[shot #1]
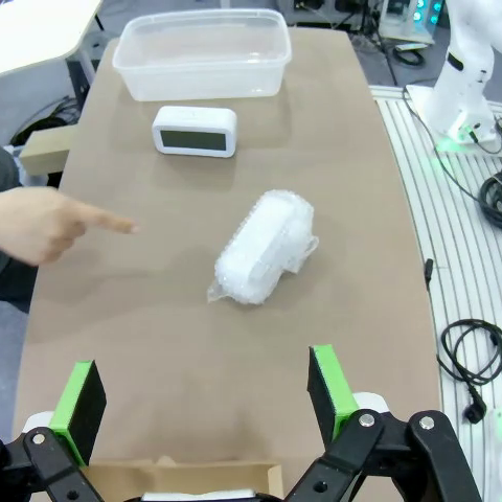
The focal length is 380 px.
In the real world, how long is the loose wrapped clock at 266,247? 15.9 cm
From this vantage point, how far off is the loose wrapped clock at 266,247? 46.1 cm
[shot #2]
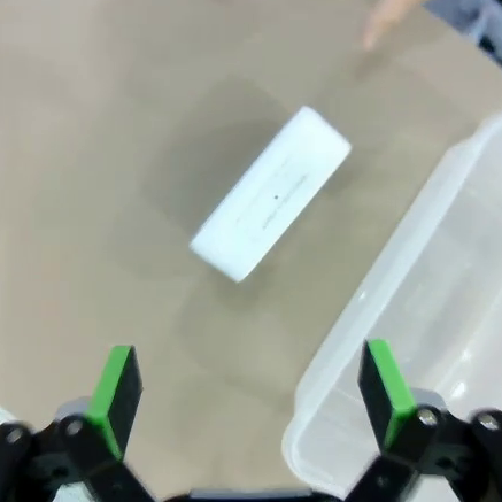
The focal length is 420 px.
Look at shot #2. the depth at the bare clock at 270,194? 29.5 cm
